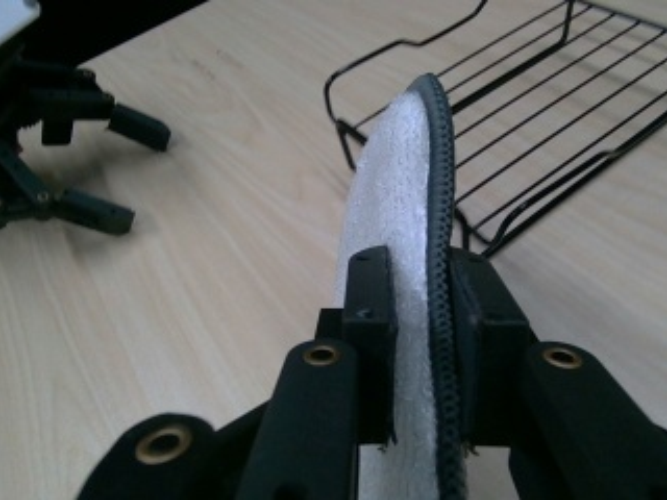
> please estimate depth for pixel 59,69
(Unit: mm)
317 mm.
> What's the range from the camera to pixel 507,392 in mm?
73 mm.
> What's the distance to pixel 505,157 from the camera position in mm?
271 mm.
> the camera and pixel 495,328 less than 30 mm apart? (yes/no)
No.
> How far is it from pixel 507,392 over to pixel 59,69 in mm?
354 mm.
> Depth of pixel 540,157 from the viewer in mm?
264 mm.
